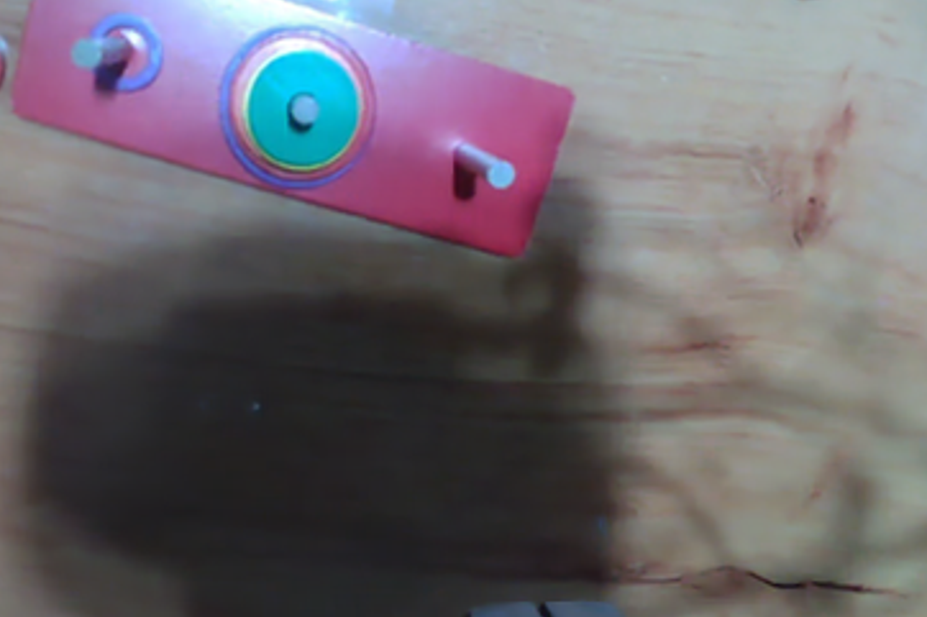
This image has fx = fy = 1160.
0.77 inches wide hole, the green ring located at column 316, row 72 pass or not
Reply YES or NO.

NO

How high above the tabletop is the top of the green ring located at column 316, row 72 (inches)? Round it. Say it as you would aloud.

Two inches

